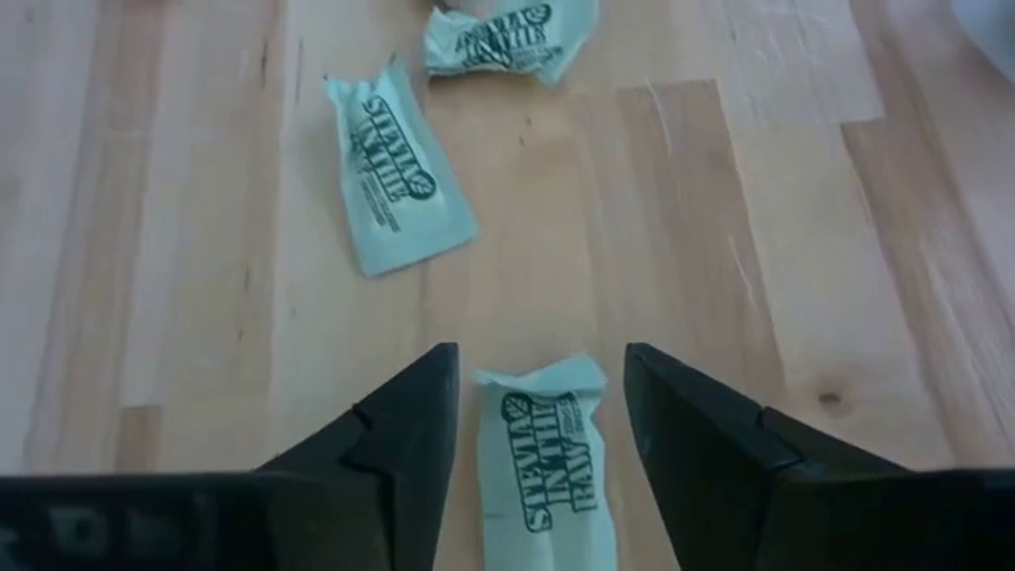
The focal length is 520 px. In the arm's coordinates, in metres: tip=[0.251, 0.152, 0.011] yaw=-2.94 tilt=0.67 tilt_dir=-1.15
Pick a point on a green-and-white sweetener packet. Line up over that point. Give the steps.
Green-and-white sweetener packet: at (524, 42)
Going straight down, the gripper lands at: (560, 380)
Error right in the image ≈ -0.007 m
Error up in the image ≈ 0.094 m
Image right, in the arm's axes = (cos(yaw), sin(yaw)) = (cos(-2.94), sin(-2.94)) = (-0.980, -0.200)
Image up, in the arm's axes = (-sin(yaw), cos(yaw)) = (0.200, -0.980)
Move = error right * image right + error up * image up = -0.007 * (-0.980, -0.200) + 0.094 * (0.200, -0.980) = (0.026, -0.091) m
New position = tip + move = (0.251, 0.152) + (0.026, -0.091) = (0.277, 0.061) m
Length of the move = sqrt(0.026^2 + (-0.091)^2) = 0.095 m
Lined up before moving (within 0.02 m)? 0.095 >= 0.02, so no
